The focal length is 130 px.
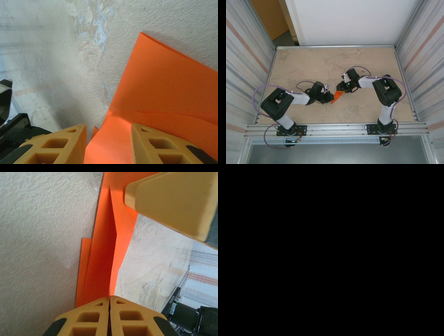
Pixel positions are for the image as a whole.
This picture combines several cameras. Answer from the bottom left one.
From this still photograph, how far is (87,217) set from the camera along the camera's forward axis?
0.09 meters

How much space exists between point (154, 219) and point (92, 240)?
0.04m

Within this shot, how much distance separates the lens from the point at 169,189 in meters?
0.06

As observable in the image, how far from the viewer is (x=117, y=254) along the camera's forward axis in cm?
12.0

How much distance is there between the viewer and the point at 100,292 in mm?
106

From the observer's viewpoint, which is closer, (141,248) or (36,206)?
(36,206)

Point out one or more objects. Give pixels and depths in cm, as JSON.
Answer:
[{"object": "paper", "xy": [105, 257], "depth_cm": 10.5}, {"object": "counter", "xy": [37, 240], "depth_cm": 6.4}]

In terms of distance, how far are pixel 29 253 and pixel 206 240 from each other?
0.08m

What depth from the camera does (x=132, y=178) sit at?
0.353ft

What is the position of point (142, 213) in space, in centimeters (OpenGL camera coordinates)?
(2.0, 2.3, -7.7)

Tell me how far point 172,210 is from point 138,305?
54 millimetres

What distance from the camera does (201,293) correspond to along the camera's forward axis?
613 millimetres

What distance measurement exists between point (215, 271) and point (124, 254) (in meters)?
0.62

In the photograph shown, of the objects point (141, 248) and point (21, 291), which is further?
point (141, 248)

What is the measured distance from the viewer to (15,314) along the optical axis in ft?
0.21

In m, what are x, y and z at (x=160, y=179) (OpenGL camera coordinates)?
(0.026, 0.036, -0.065)

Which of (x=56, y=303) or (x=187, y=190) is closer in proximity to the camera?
(x=187, y=190)

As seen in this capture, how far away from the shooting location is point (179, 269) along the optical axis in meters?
0.42
